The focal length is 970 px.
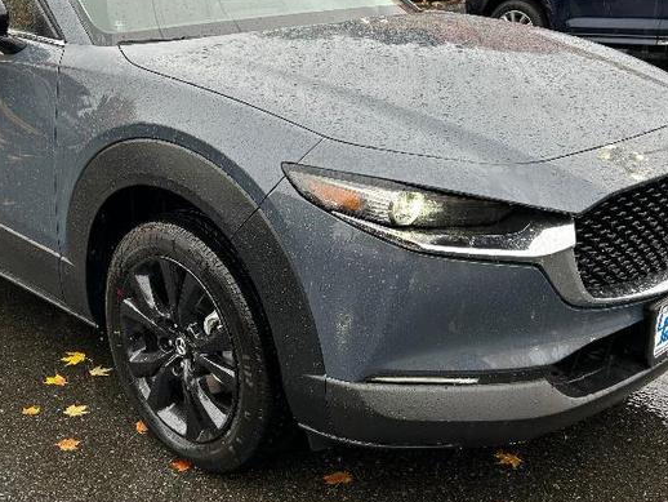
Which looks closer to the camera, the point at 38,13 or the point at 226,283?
the point at 226,283

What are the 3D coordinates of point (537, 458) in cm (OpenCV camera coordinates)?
(67, 68, 331)

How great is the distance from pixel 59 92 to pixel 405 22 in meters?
1.34

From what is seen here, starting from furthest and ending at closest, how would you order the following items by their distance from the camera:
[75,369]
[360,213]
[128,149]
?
[75,369], [128,149], [360,213]

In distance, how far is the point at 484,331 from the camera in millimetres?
2512

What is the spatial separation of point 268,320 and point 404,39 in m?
1.24

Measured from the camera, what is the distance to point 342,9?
3.88 m

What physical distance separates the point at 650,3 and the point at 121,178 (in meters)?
8.20

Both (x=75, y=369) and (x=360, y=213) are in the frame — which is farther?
(x=75, y=369)

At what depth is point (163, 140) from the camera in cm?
286

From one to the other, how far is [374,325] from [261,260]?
36cm

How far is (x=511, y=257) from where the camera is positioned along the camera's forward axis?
2.46 metres

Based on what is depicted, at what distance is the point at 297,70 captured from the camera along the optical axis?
2.94 metres

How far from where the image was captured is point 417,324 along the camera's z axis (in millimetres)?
2486

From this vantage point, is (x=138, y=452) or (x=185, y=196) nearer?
(x=185, y=196)

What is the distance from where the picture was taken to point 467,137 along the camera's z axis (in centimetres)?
260

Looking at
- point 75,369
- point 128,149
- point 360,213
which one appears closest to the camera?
point 360,213

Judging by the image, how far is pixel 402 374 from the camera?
2535 millimetres

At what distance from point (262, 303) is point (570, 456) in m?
1.28

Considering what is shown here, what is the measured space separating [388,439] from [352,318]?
357 millimetres

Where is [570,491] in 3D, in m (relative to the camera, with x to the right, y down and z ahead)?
(0.73, 0.74, 3.14)

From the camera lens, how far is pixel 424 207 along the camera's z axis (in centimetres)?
247

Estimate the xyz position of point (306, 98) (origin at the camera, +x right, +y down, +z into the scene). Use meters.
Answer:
(-0.08, -0.43, 2.74)
